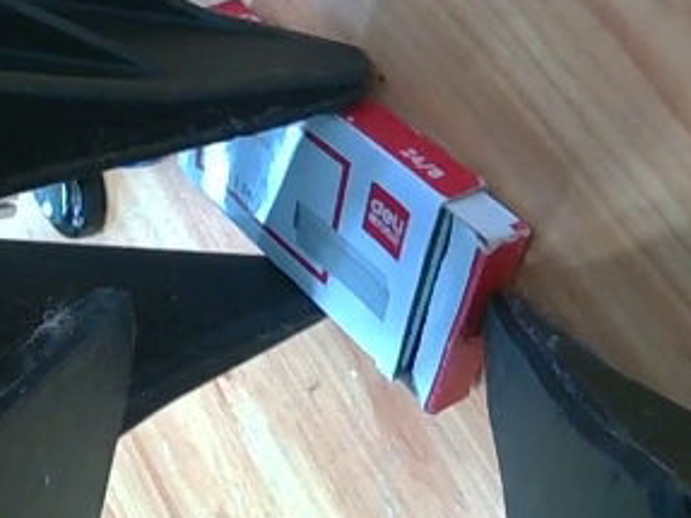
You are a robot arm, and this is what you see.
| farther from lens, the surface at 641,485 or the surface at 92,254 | the surface at 92,254 |
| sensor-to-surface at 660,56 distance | 116 mm |
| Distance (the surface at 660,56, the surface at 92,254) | 113 mm |
